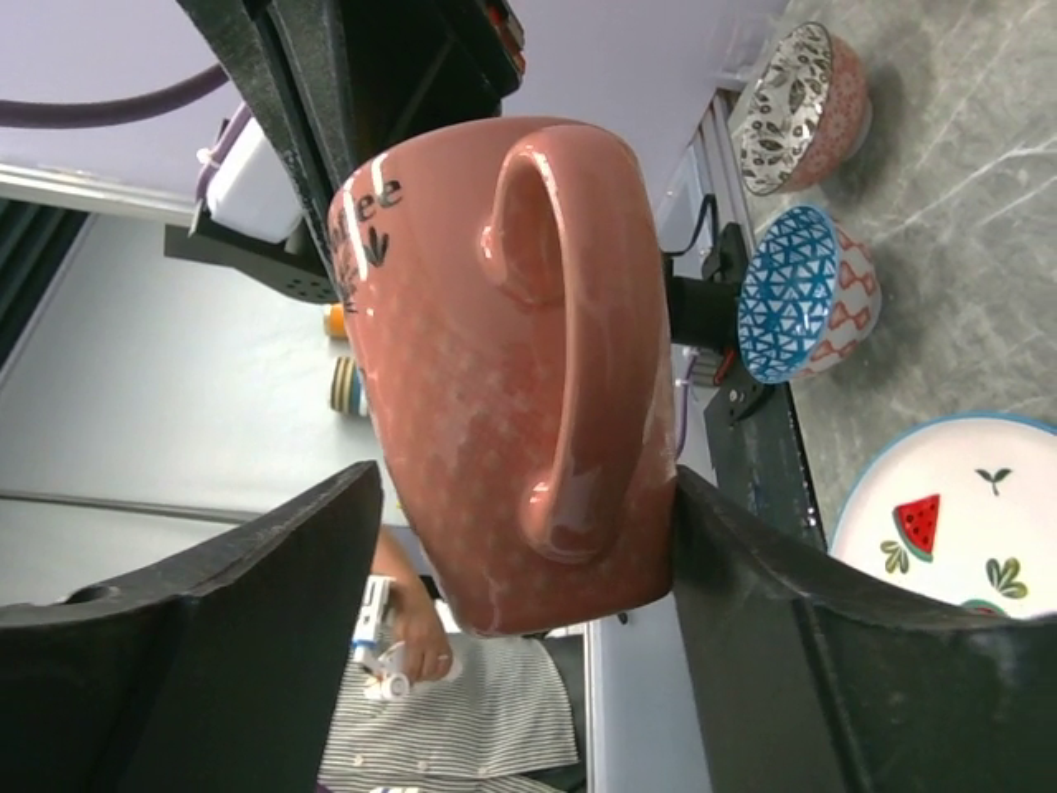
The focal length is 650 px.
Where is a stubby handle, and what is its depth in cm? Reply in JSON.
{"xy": [570, 235], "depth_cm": 9.2}
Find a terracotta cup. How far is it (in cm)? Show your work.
Position in the image: (497, 260)
Endpoints: (470, 122), (567, 623)
Apparent span = √((567 - 470)² + (623 - 122)²) = 510 px
Actual span ≈ 8.8 cm
Depth = focal length · actual span / apparent span = 650 · 8.8 / 510 = 11.2 cm
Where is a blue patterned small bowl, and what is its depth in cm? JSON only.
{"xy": [810, 304], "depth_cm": 46.5}
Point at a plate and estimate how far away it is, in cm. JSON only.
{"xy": [948, 516], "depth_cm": 33.1}
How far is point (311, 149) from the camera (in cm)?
15.1
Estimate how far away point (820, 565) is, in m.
0.086
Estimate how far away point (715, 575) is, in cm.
9.7
